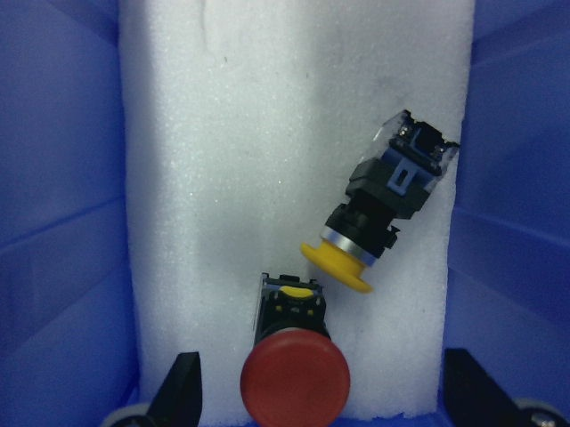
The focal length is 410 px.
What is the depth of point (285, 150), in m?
0.205
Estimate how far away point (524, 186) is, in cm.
16.5
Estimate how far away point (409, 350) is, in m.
0.227
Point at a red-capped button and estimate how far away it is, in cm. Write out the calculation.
Position in the image: (296, 375)
Edges: (241, 378), (349, 378)
Span in the image = 349 - 241 = 108 px
Real span ≈ 3.7 cm
Distance = focal length × real span / span in the image = 410 × 3.7 / 108 = 14.0 cm
